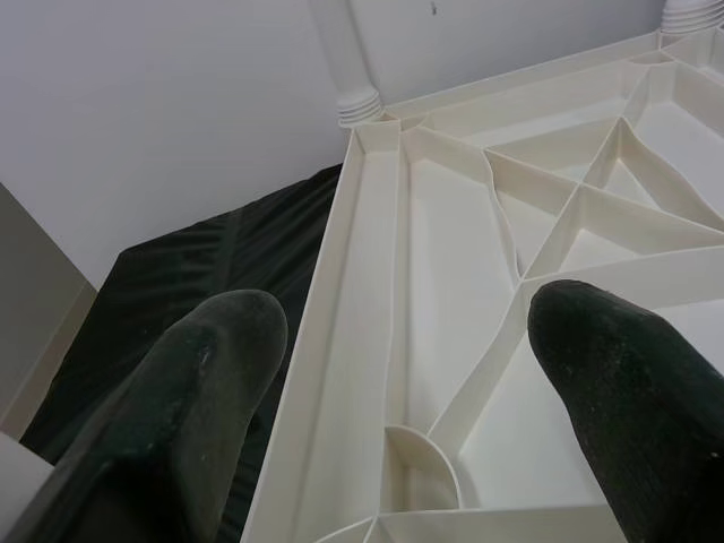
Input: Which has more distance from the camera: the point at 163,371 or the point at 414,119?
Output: The point at 414,119.
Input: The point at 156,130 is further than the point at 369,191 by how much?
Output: 9.6cm.
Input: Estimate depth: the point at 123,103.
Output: 47.5cm.
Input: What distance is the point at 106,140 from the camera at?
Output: 49.3cm.
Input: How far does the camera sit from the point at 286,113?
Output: 48.6cm.
